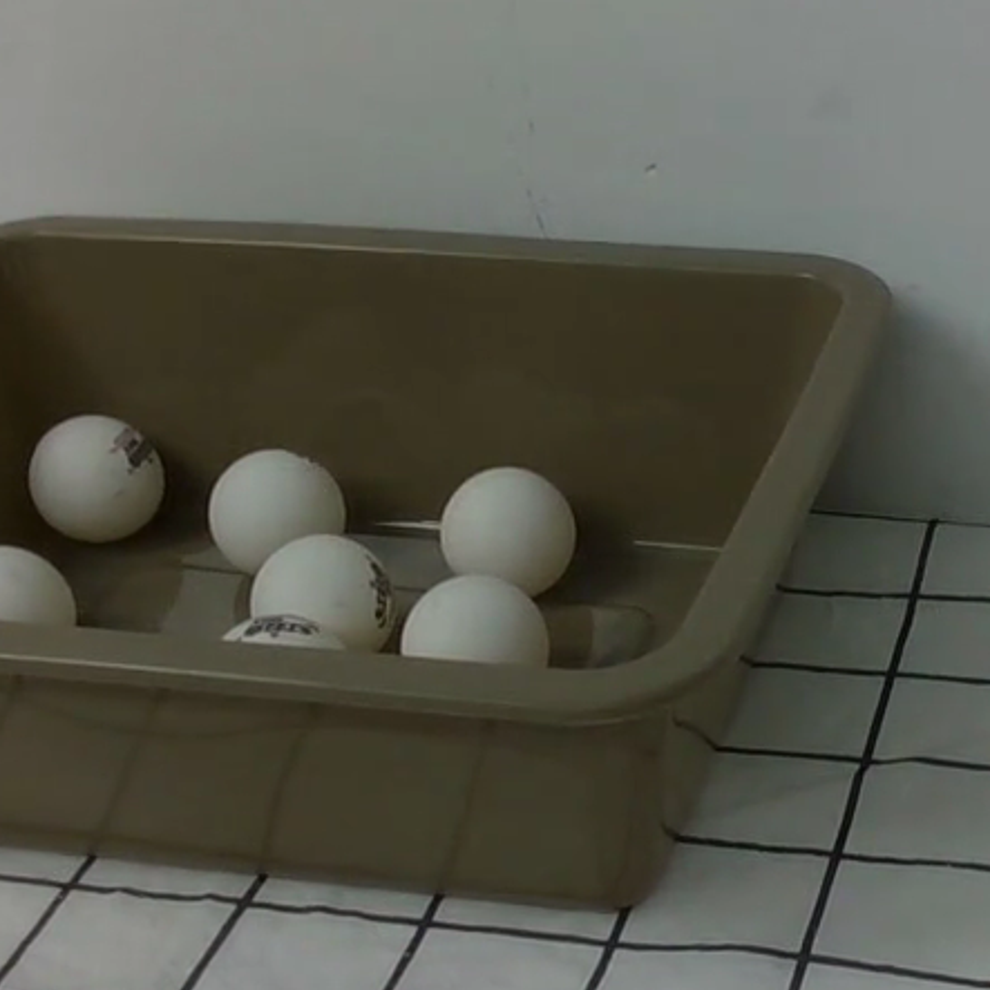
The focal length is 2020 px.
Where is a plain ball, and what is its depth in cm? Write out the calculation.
Location: (90, 468)
Edge pixels: (96, 414), (96, 541)
Size in pixels = 541 − 414 = 127 px
True size ≈ 4.0 cm
Depth = focal length × true size / size in pixels = 2020 × 4.0 / 127 = 63.6 cm
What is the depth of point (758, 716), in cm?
56.8
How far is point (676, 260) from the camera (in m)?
0.60
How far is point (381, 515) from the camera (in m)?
0.66
